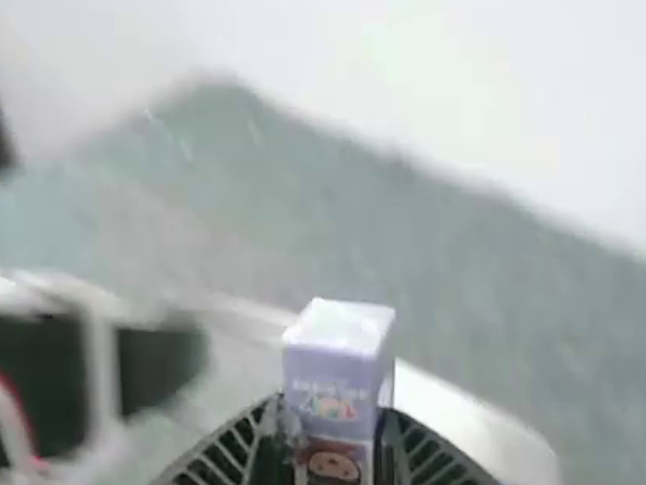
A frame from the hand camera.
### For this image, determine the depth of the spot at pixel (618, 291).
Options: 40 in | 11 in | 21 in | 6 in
21 in

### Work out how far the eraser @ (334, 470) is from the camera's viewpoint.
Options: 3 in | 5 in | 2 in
5 in

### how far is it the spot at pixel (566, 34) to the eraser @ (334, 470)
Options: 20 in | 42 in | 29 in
20 in

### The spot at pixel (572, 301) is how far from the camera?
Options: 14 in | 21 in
21 in

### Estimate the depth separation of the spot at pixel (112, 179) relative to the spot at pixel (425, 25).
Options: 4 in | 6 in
4 in

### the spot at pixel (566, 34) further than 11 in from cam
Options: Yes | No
Yes

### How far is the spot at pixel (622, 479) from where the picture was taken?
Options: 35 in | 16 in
16 in

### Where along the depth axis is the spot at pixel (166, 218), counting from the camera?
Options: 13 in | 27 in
27 in

